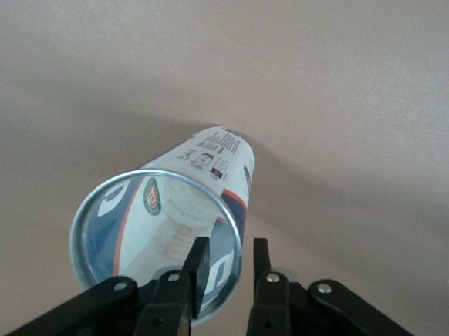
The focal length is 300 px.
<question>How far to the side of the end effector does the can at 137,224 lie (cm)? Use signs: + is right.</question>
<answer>-5.7</answer>
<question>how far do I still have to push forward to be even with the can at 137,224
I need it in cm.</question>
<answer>1.8</answer>
